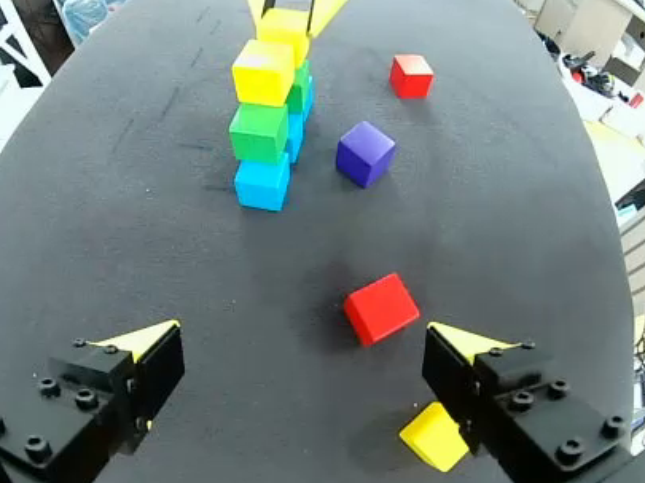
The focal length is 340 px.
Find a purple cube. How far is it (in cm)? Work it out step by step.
Location: (367, 150)
Edges: (348, 175), (380, 132)
Size in pixels = sqrt((380 - 348)**2 + (175 - 132)**2) = 54 px
Real size ~ 3.9 cm
Distance from the camera = focal length * real size / size in pixels = 340 * 3.9 / 54 = 24.6 cm
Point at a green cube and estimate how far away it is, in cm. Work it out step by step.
Location: (257, 126)
Edges: (257, 161), (259, 105)
Size in pixels = sqrt((259 - 257)**2 + (161 - 105)**2) = 56 px
Real size ~ 3.6 cm
Distance from the camera = focal length * real size / size in pixels = 340 * 3.6 / 56 = 21.9 cm
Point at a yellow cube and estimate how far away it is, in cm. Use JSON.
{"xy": [263, 66], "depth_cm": 18.3}
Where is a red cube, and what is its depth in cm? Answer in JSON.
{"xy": [379, 308], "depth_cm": 17.3}
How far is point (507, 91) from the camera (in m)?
0.313
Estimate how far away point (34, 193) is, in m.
0.244
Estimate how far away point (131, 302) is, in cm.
20.1
